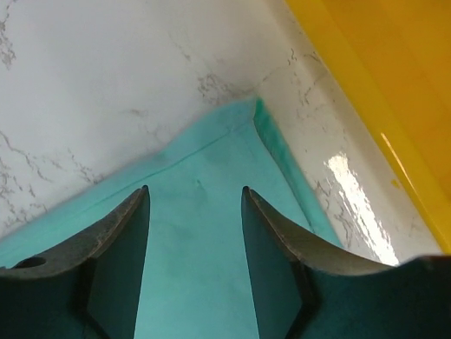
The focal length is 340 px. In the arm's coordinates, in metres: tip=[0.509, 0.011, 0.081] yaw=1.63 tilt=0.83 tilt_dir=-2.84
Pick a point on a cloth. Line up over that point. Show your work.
Cloth: pixel (195, 306)
Spot straight below the gripper: (222, 175)
Error right in the picture ~ -0.018 m
Error up in the picture ~ -0.091 m
Picture right, in the arm's axes = (cos(yaw), sin(yaw)) = (cos(1.63), sin(1.63)) = (-0.059, 0.998)
Picture up, in the arm's axes = (-sin(yaw), cos(yaw)) = (-0.998, -0.059)
Move = error right * picture right + error up * picture up = -0.018 * (-0.059, 0.998) + (-0.091) * (-0.998, -0.059) = (0.092, -0.013) m
Target = tip + move = (0.509, 0.011) + (0.092, -0.013) = (0.601, -0.002) m
Distance to move = sqrt(0.092**2 + (-0.013)**2) = 0.093 m
Lined up before moving (within 0.02 m)? 0.093 >= 0.02, so no
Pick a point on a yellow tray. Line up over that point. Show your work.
Yellow tray: pixel (394, 32)
Spot straight below the gripper: (222, 175)
Error right in the picture ~ 0.095 m
Error up in the picture ~ 0.081 m
Picture right, in the arm's axes = (cos(yaw), sin(yaw)) = (cos(1.63), sin(1.63)) = (-0.059, 0.998)
Picture up, in the arm's axes = (-sin(yaw), cos(yaw)) = (-0.998, -0.059)
Move = error right * picture right + error up * picture up = 0.095 * (-0.059, 0.998) + 0.081 * (-0.998, -0.059) = (-0.086, 0.090) m
Target = tip + move = (0.509, 0.011) + (-0.086, 0.090) = (0.423, 0.101) m
Distance to move = sqrt((-0.086)**2 + 0.090**2) = 0.124 m
Lined up before moving (within 0.02 m)? 0.124 >= 0.02, so no
